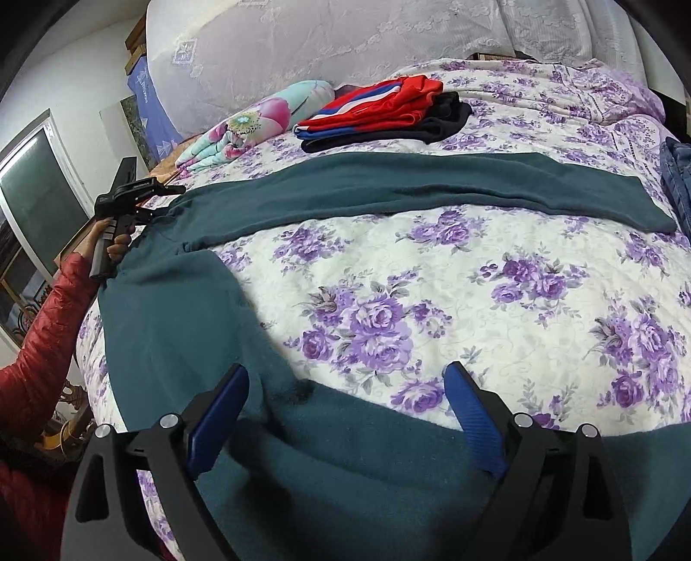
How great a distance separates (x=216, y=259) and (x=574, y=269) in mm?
257

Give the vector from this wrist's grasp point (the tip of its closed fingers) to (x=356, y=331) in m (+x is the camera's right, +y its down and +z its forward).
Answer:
(0.003, -0.016, 0.010)

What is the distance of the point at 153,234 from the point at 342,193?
0.351 m

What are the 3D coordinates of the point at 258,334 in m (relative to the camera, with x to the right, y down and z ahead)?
(-0.050, 0.023, 0.141)

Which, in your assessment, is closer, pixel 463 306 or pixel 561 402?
pixel 561 402

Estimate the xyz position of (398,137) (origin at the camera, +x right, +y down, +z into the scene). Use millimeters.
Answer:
(74, -229, 337)

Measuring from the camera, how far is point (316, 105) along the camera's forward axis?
0.659 metres

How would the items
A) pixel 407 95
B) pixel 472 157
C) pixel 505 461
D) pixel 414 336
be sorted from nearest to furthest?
1. pixel 505 461
2. pixel 414 336
3. pixel 472 157
4. pixel 407 95

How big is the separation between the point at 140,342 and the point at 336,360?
171mm

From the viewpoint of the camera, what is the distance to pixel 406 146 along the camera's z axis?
30.8cm

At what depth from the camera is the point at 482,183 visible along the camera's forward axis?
0.632ft

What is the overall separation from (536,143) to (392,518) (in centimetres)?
39.9

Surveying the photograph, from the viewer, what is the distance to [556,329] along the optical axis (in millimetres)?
99

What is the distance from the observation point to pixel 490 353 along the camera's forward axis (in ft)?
0.347

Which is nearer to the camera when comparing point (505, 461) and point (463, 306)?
point (505, 461)

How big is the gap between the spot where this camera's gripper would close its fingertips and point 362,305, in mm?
37

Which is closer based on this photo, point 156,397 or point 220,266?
point 156,397

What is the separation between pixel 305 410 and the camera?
0.108 meters

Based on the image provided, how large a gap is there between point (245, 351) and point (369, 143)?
34.5 centimetres

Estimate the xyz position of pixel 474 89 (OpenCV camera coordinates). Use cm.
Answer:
(27.4, -44.1, 39.8)

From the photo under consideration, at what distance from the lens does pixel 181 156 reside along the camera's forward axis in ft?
2.233

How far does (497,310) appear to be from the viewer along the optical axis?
0.392 ft

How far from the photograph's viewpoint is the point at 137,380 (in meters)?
0.141

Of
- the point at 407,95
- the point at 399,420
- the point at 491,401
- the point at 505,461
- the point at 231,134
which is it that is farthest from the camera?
the point at 231,134

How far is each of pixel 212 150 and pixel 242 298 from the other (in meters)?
0.655

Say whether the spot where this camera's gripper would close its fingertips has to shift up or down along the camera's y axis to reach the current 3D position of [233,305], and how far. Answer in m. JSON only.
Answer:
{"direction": "up", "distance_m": 0.028}

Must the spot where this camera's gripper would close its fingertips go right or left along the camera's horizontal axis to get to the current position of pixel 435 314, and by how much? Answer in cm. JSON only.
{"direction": "right", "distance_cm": 4.4}
